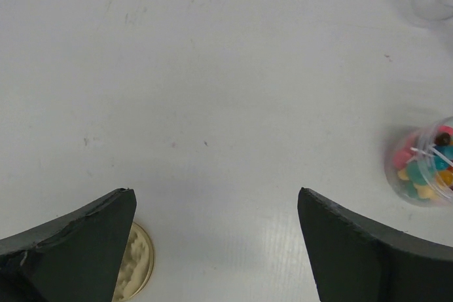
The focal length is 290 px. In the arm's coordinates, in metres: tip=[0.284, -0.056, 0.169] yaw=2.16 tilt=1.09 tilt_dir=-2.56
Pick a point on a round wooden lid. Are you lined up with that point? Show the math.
Round wooden lid: pixel (135, 263)
Where the gripper would land if lowered straight down: (215, 208)
Gap right in the image ≈ -0.081 m
Gap up in the image ≈ -0.055 m
Image right, in the arm's axes = (cos(yaw), sin(yaw)) = (cos(2.16), sin(2.16)) = (-0.556, 0.831)
Image up, in the arm's axes = (-sin(yaw), cos(yaw)) = (-0.831, -0.556)
Move = gap right × image right + gap up × image up = -0.081 × (-0.556, 0.831) + (-0.055) × (-0.831, -0.556) = (0.091, -0.037) m
New position = tip + move = (0.284, -0.056) + (0.091, -0.037) = (0.375, -0.093) m
Length of the move = √(0.091² + (-0.037)²) = 0.098 m
Lined up (within 0.02 m)? 0.098 ≥ 0.02, so no
